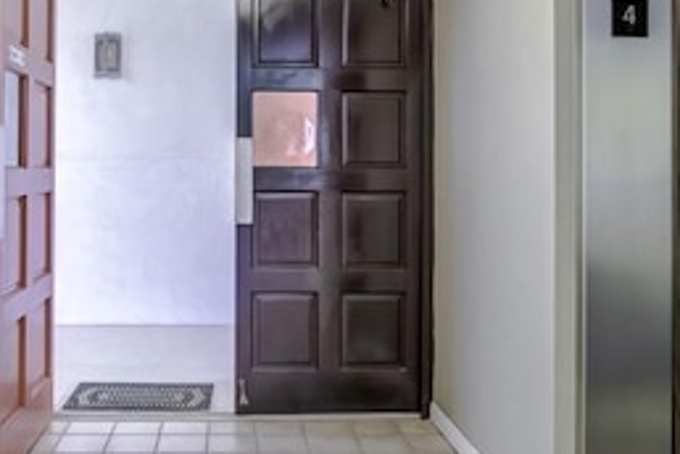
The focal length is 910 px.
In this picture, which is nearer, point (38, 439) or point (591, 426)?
point (591, 426)

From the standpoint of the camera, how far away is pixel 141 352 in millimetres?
5542

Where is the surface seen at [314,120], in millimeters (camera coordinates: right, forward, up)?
(-121, 4184, 500)

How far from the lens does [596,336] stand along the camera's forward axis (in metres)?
2.65

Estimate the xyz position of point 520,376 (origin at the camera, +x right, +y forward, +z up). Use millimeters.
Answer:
(565, 3041, -463)

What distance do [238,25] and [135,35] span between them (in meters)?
2.56

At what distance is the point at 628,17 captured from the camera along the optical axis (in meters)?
2.57

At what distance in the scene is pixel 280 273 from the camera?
4230 millimetres

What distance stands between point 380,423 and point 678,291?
1870 millimetres

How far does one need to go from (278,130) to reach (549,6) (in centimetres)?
177

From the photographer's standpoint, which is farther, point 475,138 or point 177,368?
point 177,368

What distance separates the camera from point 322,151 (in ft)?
13.7

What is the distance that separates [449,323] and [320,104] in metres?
1.13

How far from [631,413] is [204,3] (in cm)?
464

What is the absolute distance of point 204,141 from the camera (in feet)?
21.4

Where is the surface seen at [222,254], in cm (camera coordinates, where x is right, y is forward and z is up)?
(-86, 661, -19)

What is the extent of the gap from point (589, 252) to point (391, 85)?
179 cm

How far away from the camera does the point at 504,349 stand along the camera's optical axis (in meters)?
3.21

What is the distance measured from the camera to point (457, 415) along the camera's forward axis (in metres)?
3.88

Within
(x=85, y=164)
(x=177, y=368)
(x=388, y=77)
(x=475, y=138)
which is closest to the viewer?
(x=475, y=138)

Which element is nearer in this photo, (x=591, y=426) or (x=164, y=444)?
(x=591, y=426)

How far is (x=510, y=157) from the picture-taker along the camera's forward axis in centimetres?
310

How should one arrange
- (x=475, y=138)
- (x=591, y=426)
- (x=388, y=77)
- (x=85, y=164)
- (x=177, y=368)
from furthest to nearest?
(x=85, y=164), (x=177, y=368), (x=388, y=77), (x=475, y=138), (x=591, y=426)
